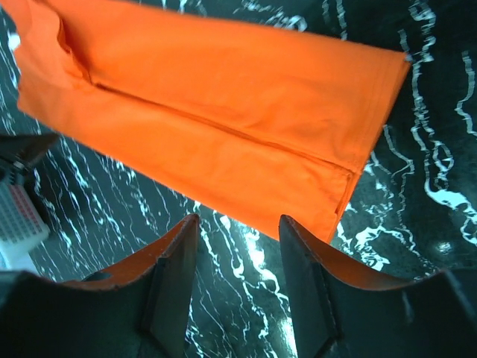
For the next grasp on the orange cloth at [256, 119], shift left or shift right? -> right
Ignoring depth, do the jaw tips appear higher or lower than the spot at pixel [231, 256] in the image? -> higher
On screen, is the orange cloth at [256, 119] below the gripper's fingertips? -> no
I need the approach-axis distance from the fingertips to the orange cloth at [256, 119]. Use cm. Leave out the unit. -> 16.9
